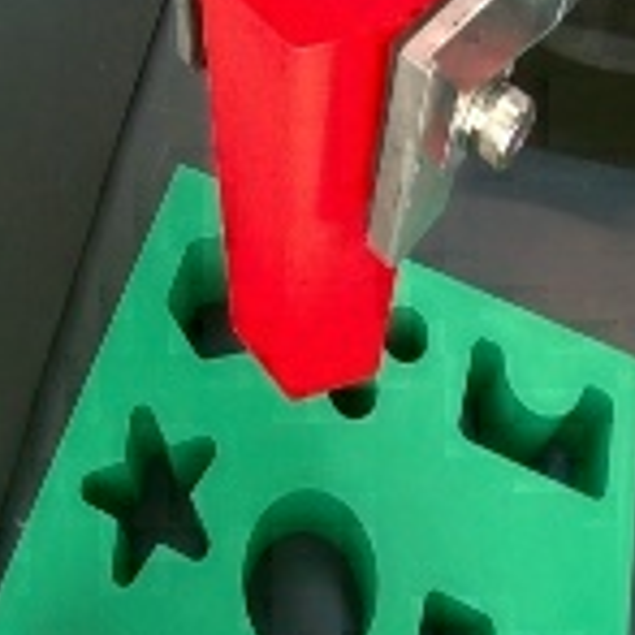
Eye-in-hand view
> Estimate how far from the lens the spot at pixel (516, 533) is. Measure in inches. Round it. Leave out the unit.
11
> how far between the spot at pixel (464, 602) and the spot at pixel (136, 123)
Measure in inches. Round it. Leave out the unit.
11
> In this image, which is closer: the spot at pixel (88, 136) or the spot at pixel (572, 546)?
spot at pixel (572, 546)
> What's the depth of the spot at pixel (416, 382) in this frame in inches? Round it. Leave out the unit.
12
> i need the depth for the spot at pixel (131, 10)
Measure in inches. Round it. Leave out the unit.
16
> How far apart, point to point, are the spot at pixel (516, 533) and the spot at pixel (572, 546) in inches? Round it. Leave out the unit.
1
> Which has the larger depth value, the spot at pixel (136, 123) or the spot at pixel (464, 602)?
spot at pixel (136, 123)
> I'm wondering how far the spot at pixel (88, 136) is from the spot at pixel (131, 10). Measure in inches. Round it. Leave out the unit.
3
